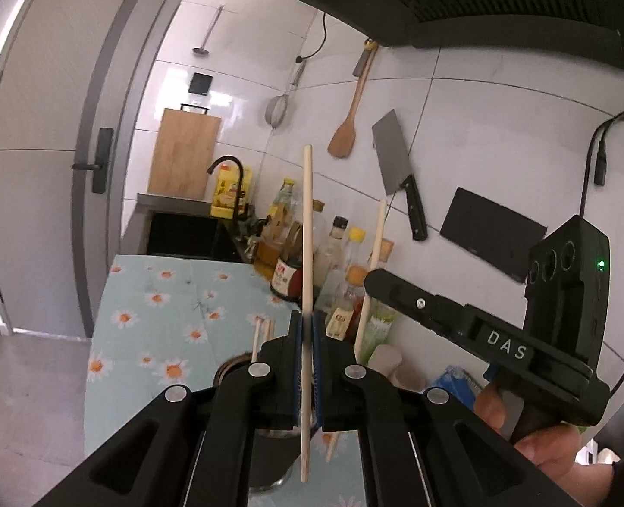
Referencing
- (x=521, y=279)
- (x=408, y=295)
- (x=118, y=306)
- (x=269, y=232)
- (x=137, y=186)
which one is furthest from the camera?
(x=137, y=186)

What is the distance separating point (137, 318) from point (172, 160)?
76.2 cm

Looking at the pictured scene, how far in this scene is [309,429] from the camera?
121 mm

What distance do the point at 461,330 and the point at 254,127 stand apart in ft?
3.833

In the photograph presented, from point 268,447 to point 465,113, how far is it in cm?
55.5

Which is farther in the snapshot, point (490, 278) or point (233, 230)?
point (233, 230)

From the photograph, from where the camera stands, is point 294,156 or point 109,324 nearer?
point 109,324

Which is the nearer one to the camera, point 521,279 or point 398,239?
point 521,279

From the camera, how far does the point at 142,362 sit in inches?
13.54

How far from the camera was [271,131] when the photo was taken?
1099 millimetres

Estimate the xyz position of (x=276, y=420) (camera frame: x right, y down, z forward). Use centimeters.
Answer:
(-1.0, 4.8, 6.6)

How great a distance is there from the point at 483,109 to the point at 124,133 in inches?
46.65

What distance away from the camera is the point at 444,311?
0.390 feet

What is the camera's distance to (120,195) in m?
0.913

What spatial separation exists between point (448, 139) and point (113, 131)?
3.797 ft

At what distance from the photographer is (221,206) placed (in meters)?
1.088

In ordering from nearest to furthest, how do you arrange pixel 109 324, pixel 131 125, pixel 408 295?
pixel 408 295 → pixel 109 324 → pixel 131 125

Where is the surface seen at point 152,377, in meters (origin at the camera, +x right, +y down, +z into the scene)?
(-0.248, 0.193, 0.328)

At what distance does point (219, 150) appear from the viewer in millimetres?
1040

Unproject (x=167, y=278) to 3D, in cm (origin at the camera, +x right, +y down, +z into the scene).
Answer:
(-35.3, 6.1, 58.1)

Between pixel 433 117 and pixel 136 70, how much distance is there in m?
1.084

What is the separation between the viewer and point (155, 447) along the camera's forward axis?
0.044m

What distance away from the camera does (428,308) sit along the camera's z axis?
0.132m
